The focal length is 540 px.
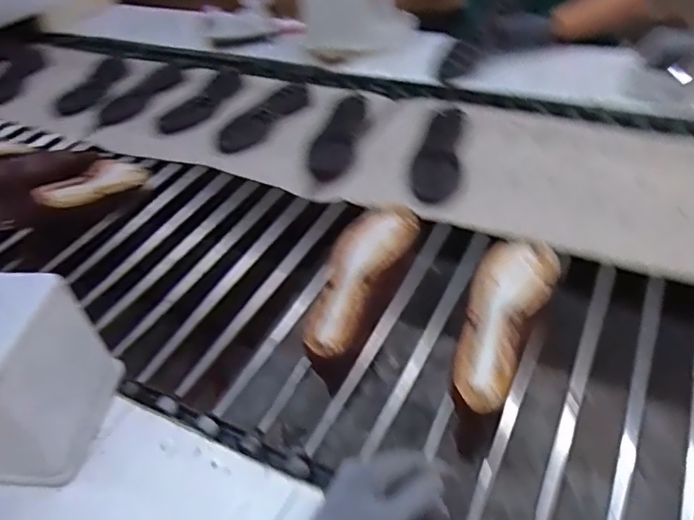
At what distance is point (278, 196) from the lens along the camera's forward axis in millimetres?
926

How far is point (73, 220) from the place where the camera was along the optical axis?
34.61 inches

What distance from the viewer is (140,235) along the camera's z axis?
2.811 feet

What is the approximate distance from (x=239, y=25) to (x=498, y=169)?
83.8 cm

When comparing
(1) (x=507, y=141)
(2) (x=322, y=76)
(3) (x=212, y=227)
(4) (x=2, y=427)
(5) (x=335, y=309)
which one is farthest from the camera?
(2) (x=322, y=76)

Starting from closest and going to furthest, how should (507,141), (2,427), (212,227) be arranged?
(2,427), (212,227), (507,141)

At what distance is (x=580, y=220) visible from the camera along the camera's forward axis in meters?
0.85

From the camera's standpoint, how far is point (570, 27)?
3.760 feet

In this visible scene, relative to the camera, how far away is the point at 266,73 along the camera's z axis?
1.24 metres

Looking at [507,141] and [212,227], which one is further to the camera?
[507,141]

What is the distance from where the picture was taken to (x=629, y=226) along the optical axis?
0.83 m

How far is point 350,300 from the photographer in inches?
25.31

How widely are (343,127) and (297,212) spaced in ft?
0.80

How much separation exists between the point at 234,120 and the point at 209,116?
0.06 metres

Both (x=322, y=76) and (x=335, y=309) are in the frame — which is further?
(x=322, y=76)

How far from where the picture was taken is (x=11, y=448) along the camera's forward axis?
53.1 cm

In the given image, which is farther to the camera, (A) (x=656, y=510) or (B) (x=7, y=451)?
(A) (x=656, y=510)

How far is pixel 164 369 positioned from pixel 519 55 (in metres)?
0.93

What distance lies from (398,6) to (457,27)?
0.16 metres

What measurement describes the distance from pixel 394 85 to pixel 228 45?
488mm

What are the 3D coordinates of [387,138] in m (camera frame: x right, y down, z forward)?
(0.072, -0.219, 0.973)

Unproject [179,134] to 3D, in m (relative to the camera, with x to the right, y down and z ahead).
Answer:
(-0.338, -0.253, 1.089)

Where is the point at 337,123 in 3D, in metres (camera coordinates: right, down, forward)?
(-0.019, -0.262, 1.042)
